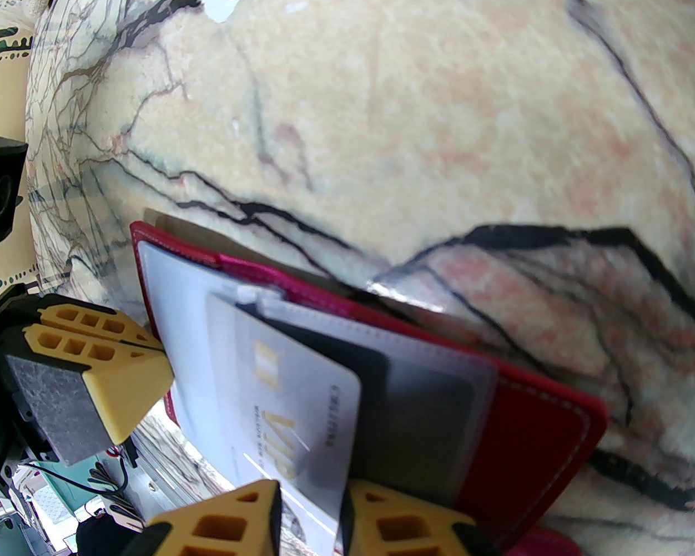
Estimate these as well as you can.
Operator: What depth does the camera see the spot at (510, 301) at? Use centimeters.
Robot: 6.1 cm
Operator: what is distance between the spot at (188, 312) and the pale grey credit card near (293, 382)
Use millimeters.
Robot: 49 mm
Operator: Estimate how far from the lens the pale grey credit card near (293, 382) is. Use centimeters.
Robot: 8.3 cm
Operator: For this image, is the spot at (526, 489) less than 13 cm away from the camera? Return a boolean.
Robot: True
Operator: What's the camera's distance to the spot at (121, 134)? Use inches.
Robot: 5.1 in
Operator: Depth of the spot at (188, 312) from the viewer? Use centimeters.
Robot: 11.0 cm
